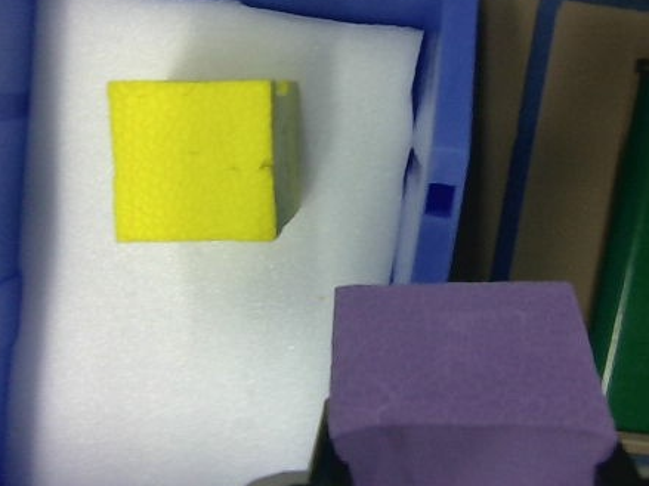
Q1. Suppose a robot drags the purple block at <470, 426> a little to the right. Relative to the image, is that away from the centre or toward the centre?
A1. Away from the centre.

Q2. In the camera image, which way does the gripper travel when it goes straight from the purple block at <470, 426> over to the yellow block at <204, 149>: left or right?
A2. Left.

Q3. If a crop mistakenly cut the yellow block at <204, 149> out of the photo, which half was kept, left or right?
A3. Right.

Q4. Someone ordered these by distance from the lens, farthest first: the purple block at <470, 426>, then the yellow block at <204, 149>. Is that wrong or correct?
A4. Wrong.

